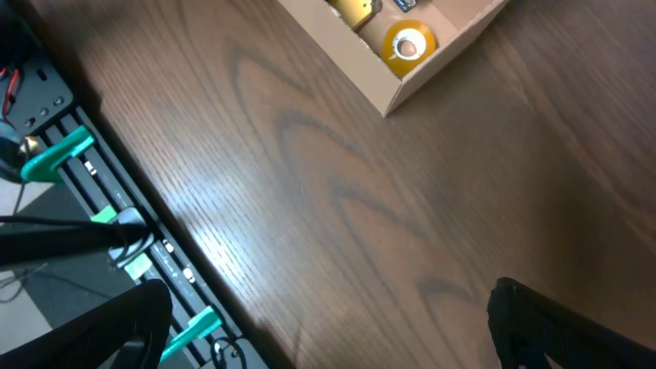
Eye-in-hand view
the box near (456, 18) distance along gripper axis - 34 cm
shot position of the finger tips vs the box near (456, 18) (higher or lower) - Lower
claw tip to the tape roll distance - 34 cm
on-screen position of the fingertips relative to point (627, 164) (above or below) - Below
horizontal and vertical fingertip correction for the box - Right 15 cm; up 8 cm
